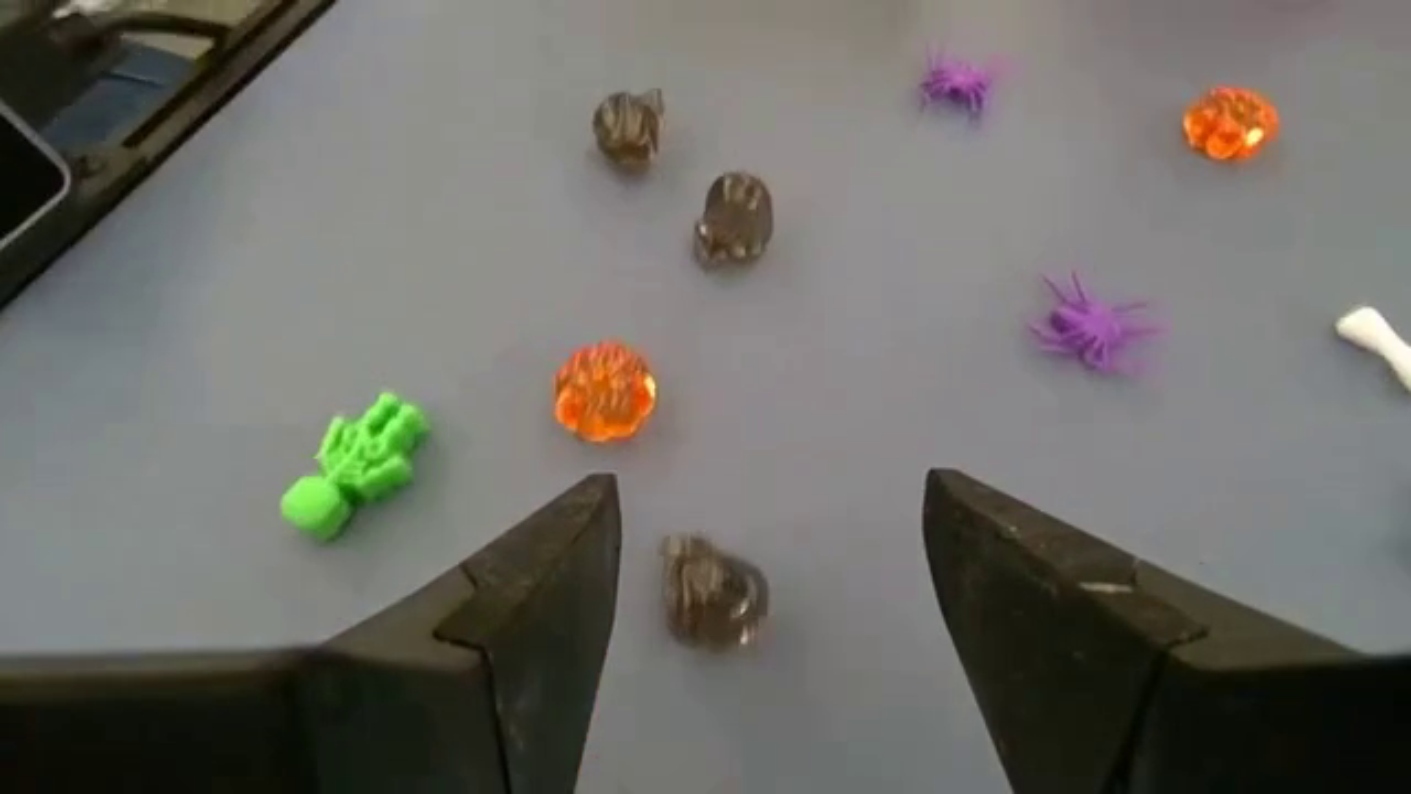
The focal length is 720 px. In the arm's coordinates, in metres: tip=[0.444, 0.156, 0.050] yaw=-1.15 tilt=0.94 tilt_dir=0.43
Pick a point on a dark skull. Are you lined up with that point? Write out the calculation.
Dark skull: pixel (715, 594)
Spot straight below the gripper: (759, 599)
Gap right in the picture ≈ -0.009 m
Gap up in the picture ≈ 0.000 m
Picture right, in the arm's axes = (cos(yaw), sin(yaw)) = (cos(-1.15), sin(-1.15)) = (0.408, -0.913)
Picture up, in the arm's axes = (-sin(yaw), cos(yaw)) = (0.913, 0.408)
Move = gap right × picture right + gap up × picture up = -0.009 × (0.408, -0.913) + 0.000 × (0.913, 0.408) = (-0.004, 0.008) m
Target = tip + move = (0.444, 0.156) + (-0.004, 0.008) = (0.440, 0.164) m
Distance to move = √((-0.004)² + 0.008²) = 0.009 m
Lined up (within 0.02 m)? 0.009 < 0.02, so yes
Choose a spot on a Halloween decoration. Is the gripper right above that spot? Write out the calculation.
Halloween decoration: pixel (605, 391)
Spot straight below the gripper: (759, 599)
Gap right in the picture ≈ -0.034 m
Gap up in the picture ≈ 0.047 m
Picture right, in the arm's axes = (cos(yaw), sin(yaw)) = (cos(-1.15), sin(-1.15)) = (0.408, -0.913)
Picture up, in the arm's axes = (-sin(yaw), cos(yaw)) = (0.913, 0.408)
Move = gap right × picture right + gap up × picture up = -0.034 × (0.408, -0.913) + 0.047 × (0.913, 0.408) = (0.029, 0.050) m
Target = tip + move = (0.444, 0.156) + (0.029, 0.050) = (0.473, 0.206) m
Distance to move = √(0.029² + 0.050²) = 0.058 m
Lined up (within 0.02 m)? 0.058 ≥ 0.02, so no
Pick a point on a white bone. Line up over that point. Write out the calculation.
White bone: pixel (1374, 334)
Spot straight below the gripper: (759, 599)
Gap right in the picture ≈ 0.156 m
Gap up in the picture ≈ 0.066 m
Picture right, in the arm's axes = (cos(yaw), sin(yaw)) = (cos(-1.15), sin(-1.15)) = (0.408, -0.913)
Picture up, in the arm's axes = (-sin(yaw), cos(yaw)) = (0.913, 0.408)
Move = gap right × picture right + gap up × picture up = 0.156 × (0.408, -0.913) + 0.066 × (0.913, 0.408) = (0.124, -0.115) m
Target = tip + move = (0.444, 0.156) + (0.124, -0.115) = (0.568, 0.041) m
Distance to move = √(0.124² + (-0.115)²) = 0.169 m
Lined up to begin with (within 0.02 m)? 0.169 ≥ 0.02, so no
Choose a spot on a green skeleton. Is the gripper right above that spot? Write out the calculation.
Green skeleton: pixel (353, 466)
Spot straight below the gripper: (759, 599)
Gap right in the picture ≈ -0.087 m
Gap up in the picture ≈ 0.027 m
Picture right, in the arm's axes = (cos(yaw), sin(yaw)) = (cos(-1.15), sin(-1.15)) = (0.408, -0.913)
Picture up, in the arm's axes = (-sin(yaw), cos(yaw)) = (0.913, 0.408)
Move = gap right × picture right + gap up × picture up = -0.087 × (0.408, -0.913) + 0.027 × (0.913, 0.408) = (-0.011, 0.090) m
Target = tip + move = (0.444, 0.156) + (-0.011, 0.090) = (0.433, 0.246) m
Distance to move = √((-0.011)² + 0.090²) = 0.091 m
Lined up (within 0.02 m)? 0.091 ≥ 0.02, so no
